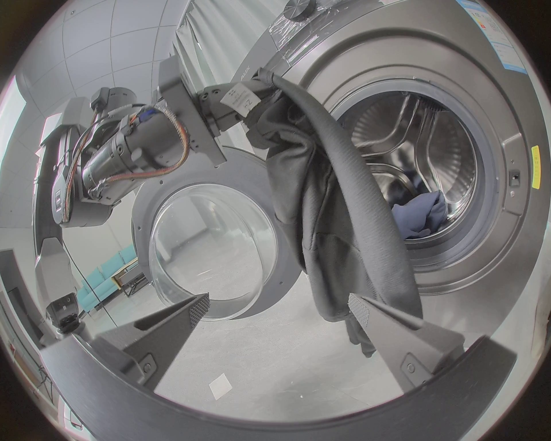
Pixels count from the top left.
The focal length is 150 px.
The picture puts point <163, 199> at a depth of 27.6 centimetres.
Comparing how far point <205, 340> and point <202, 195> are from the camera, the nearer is point <202, 195>.
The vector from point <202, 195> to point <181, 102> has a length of 23.4 centimetres.
